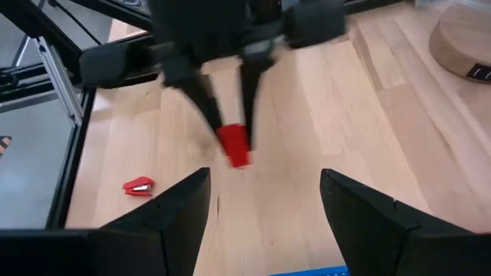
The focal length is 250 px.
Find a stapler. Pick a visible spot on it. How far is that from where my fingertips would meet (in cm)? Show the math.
Where the fingertips would meet: pixel (268, 180), depth ≈ 10.9 cm
Stapler: pixel (138, 185), depth ≈ 34.2 cm
Ahead = object depth - fingertip depth = 34.2 - 10.9 = 23.3 cm
Right of the fingertips ≈ -15.6 cm
Down from the fingertips ≈ 4.7 cm
Total distance = √(ahead² + right² + down²) = √(23.3² + (-15.6)² + 4.7²) = 28.4 cm
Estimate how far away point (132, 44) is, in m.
0.169
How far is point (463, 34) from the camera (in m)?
0.321
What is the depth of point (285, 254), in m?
0.279
